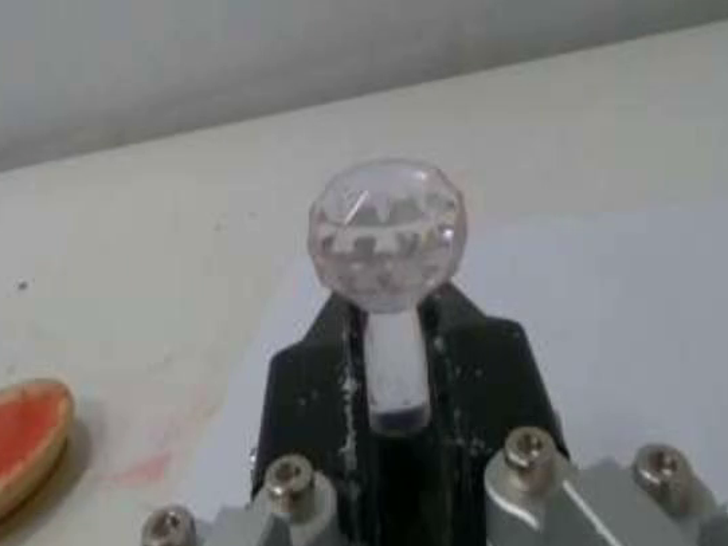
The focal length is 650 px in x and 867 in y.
Prompt: Could you estimate how far the point at column 14, row 460 is from the camera in millimeters?
Response: 225 millimetres.

Prompt: is the camera less than 860 millimetres away from the point at column 535, row 8
Response: Yes.

Prompt: Distance of the point at column 108, row 471 from camera < 160 millimetres?
Response: No.

Prompt: Depth estimate for the point at column 187, row 154, please. (in millimeters)
Response: 504 millimetres.

Prompt: Give me the range from the camera to the point at column 490, row 199. (in millimeters)
Response: 328 millimetres.

Prompt: Depth estimate for the point at column 171, row 448, please. (in millimeters)
Response: 249 millimetres.

Prompt: Does the point at column 90, row 124 sit beyond the 300 millimetres mark from the camera?
Response: Yes.

